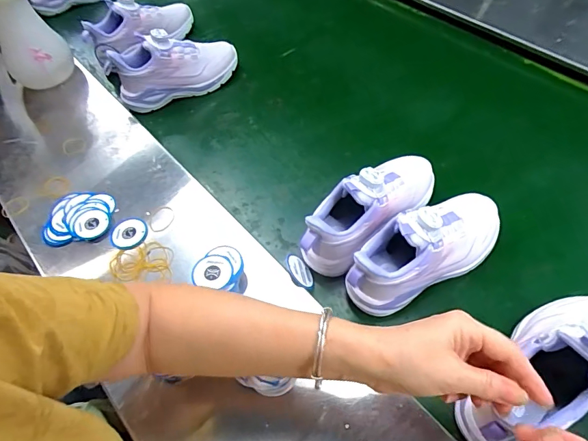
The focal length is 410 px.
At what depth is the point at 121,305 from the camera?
328 mm

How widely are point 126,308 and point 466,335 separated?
0.27 metres

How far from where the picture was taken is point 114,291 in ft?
1.09

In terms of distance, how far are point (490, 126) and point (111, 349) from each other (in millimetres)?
591

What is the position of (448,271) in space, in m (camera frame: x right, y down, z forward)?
(0.181, 0.060, 0.486)

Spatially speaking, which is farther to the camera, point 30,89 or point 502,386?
point 30,89

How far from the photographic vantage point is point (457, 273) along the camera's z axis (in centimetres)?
50.3

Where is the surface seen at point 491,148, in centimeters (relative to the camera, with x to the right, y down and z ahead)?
(29.0, -10.6, 60.6)

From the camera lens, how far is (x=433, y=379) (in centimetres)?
29.9

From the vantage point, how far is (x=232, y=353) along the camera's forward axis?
13.46 inches

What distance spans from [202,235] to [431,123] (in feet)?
1.30

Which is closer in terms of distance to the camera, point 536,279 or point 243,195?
point 536,279

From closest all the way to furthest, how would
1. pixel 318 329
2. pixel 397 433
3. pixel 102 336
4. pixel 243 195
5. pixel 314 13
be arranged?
pixel 102 336
pixel 318 329
pixel 397 433
pixel 243 195
pixel 314 13

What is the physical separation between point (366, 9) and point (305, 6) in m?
0.13

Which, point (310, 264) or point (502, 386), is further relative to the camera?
point (310, 264)

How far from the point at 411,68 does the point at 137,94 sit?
0.48 m

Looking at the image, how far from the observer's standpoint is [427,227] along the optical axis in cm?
43.9

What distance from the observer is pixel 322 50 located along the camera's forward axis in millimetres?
813

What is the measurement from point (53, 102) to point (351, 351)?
68.3 cm

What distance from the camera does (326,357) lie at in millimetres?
326

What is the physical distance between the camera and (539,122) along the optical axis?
2.066 ft

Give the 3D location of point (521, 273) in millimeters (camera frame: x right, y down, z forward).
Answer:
(280, 65, 511)

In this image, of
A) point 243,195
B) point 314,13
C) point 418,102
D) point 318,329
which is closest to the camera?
point 318,329
